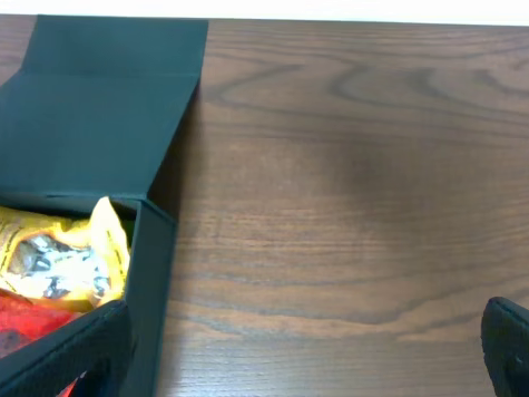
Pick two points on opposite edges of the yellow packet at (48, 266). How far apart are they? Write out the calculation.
True span ≈ 7.2 cm
Edges: (45, 215), (51, 305)
Span in pixels = √((51 - 45)² + (305 - 215)²) = 90 px
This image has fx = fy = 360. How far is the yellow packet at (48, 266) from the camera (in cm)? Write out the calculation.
Depth = focal length · true span / span in pixels = 360 · 7.2 / 90 = 28.8 cm
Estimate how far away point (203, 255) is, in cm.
34.1
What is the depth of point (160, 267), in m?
0.313
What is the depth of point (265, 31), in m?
0.420
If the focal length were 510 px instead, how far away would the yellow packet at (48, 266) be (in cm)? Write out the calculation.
Depth = focal length · true span / span in pixels = 510 · 7.2 / 90 = 40.8 cm
